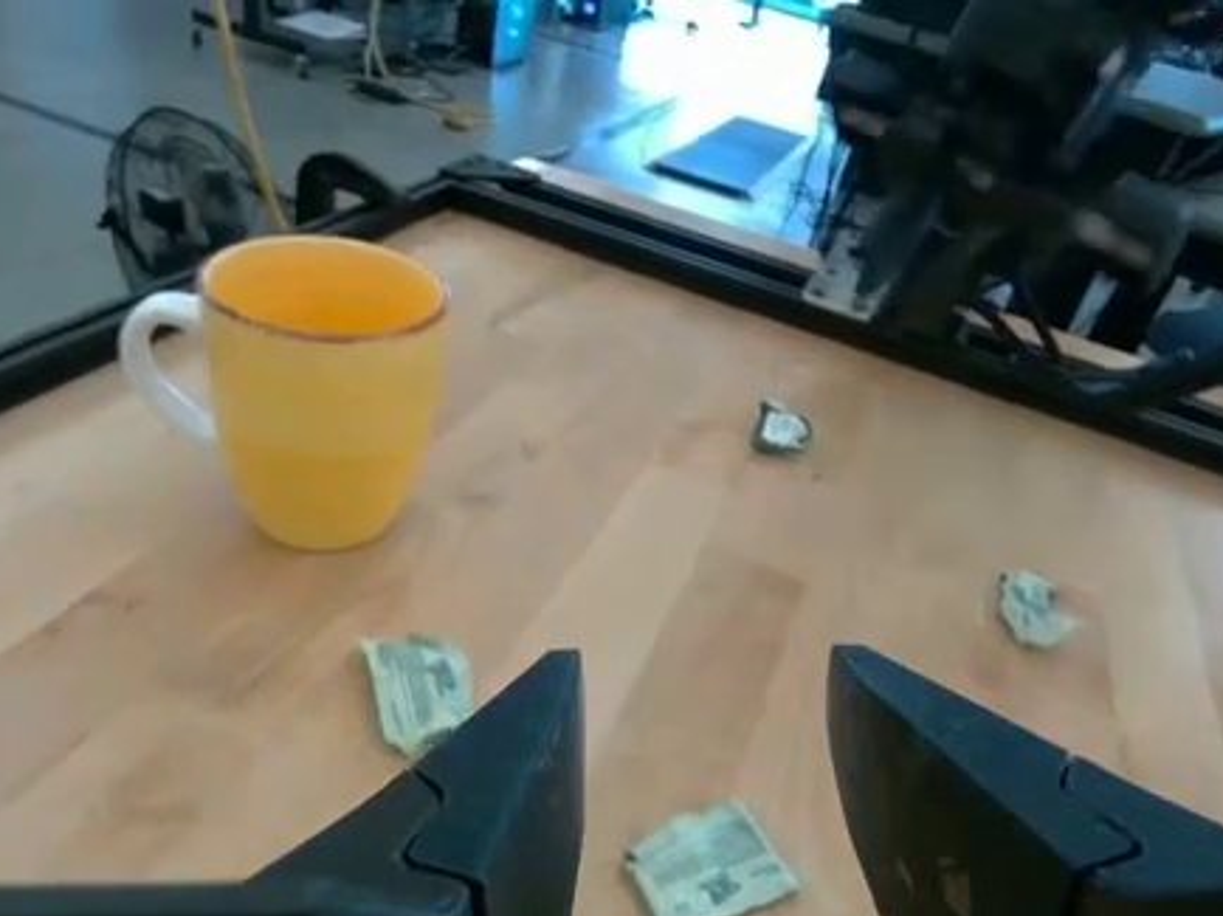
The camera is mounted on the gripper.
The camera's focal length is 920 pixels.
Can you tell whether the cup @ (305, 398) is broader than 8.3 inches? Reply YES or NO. NO
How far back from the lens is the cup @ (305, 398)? Approximately 12 inches
